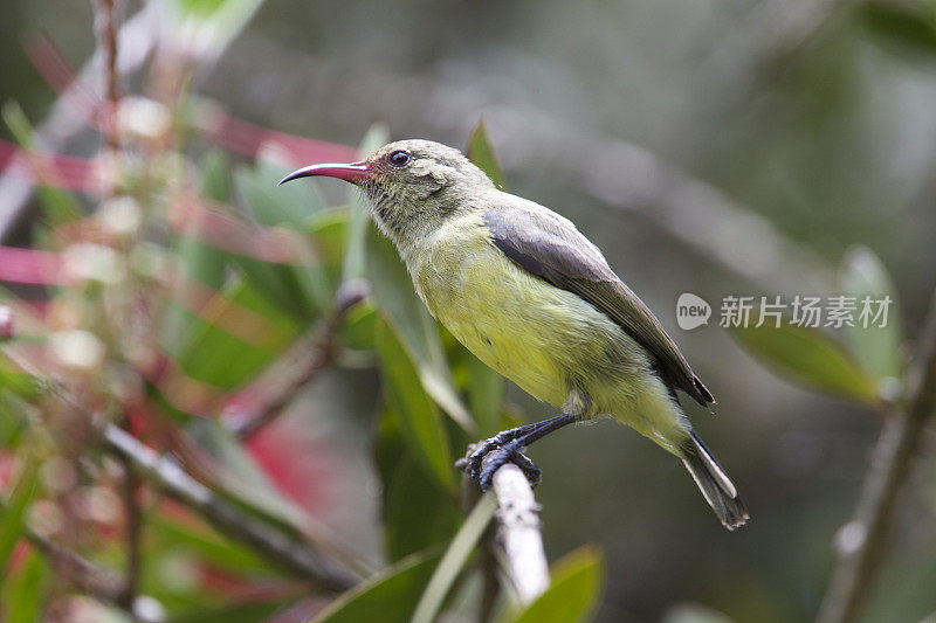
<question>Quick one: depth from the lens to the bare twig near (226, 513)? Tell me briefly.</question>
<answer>Roughly 35.0 centimeters.</answer>
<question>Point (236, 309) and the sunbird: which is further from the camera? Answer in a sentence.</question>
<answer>Point (236, 309) is the farther one.</answer>
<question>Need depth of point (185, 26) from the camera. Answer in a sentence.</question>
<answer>It's about 30.9 centimeters away.</answer>
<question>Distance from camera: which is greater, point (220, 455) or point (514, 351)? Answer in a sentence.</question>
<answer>Point (220, 455) sits farther back.</answer>
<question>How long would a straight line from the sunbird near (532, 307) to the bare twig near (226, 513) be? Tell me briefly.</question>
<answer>~11.8 centimeters</answer>
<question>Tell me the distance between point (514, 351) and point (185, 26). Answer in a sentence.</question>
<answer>I'd say 10.2 centimeters.</answer>
